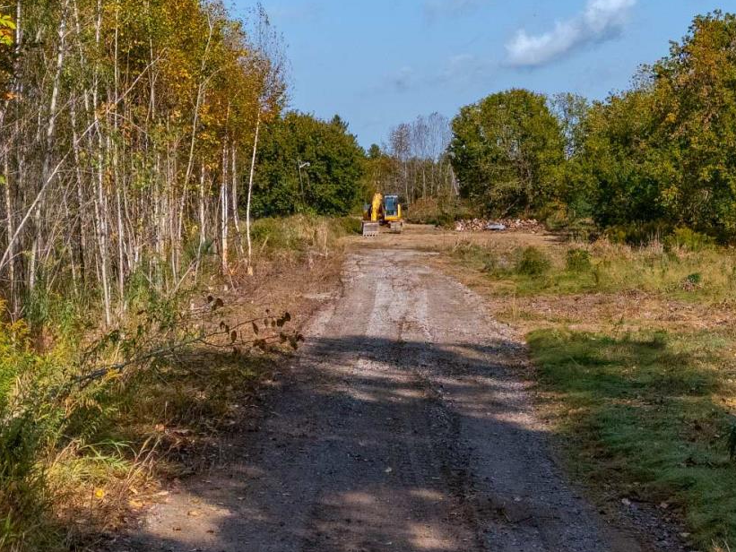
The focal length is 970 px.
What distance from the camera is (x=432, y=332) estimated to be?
16419 millimetres

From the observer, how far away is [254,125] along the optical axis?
28448mm

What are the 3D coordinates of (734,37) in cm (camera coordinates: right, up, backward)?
(1331, 871, -3389)

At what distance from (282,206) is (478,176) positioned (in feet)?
55.5

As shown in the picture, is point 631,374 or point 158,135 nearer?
point 631,374

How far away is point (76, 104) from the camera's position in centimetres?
1414

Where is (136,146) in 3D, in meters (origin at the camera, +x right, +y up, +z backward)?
(-4.49, 2.56, -19.87)

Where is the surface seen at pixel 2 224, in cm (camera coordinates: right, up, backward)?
(-421, 61, -1198)

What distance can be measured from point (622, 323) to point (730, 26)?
72.1 feet

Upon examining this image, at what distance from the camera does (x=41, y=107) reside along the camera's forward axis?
13.1m

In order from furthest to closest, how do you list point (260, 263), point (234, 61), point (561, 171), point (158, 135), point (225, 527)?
point (561, 171) → point (260, 263) → point (234, 61) → point (158, 135) → point (225, 527)

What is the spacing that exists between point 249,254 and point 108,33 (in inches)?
545

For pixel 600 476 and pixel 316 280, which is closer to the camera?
pixel 600 476

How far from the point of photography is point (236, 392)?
10992mm

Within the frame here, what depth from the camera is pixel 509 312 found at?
1890cm

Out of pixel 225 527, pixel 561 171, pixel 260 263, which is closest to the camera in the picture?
pixel 225 527

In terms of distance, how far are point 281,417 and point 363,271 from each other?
1876cm

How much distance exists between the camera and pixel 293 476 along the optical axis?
821cm

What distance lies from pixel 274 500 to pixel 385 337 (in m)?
8.43

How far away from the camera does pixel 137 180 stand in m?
15.4

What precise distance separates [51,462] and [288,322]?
32.7ft

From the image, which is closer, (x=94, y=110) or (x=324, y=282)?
(x=94, y=110)

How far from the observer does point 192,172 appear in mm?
27750
